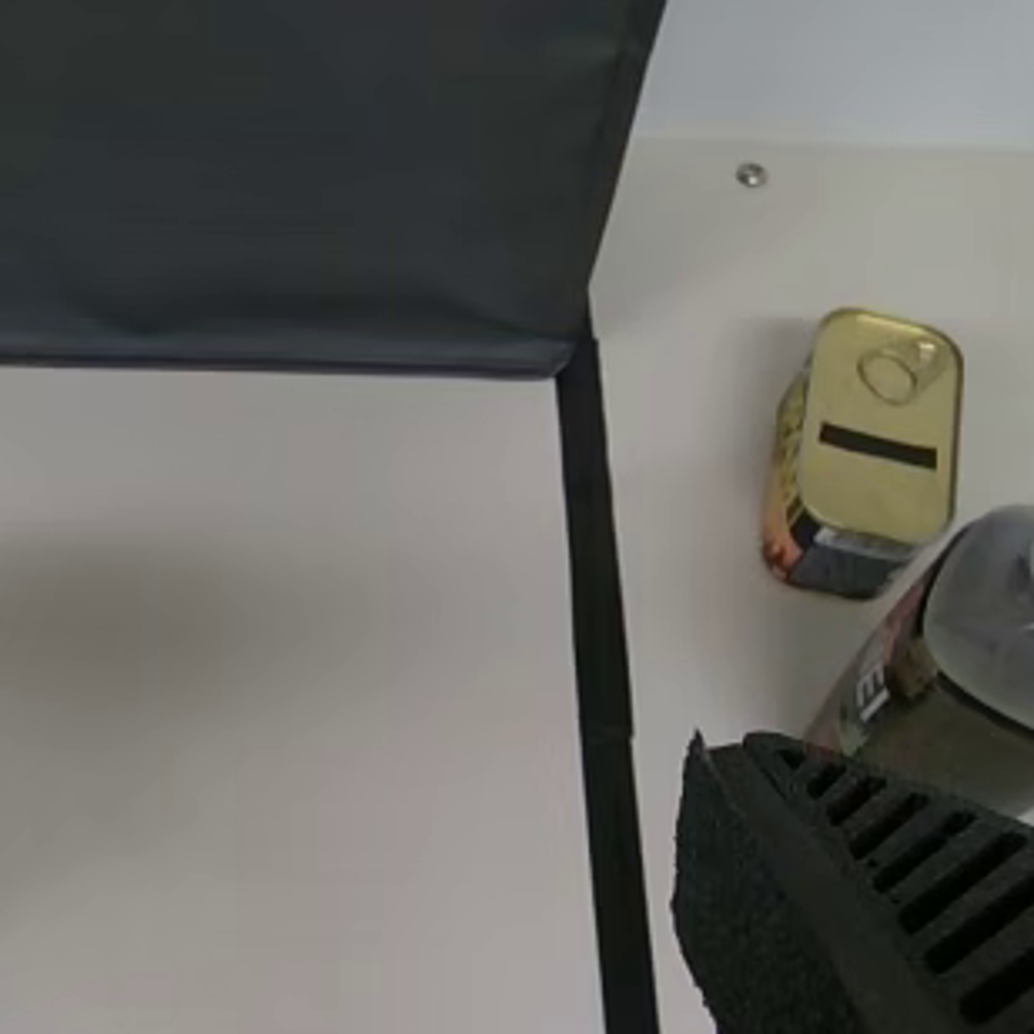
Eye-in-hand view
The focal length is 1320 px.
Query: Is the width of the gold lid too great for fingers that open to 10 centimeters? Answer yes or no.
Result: No
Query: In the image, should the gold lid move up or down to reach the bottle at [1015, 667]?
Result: Down
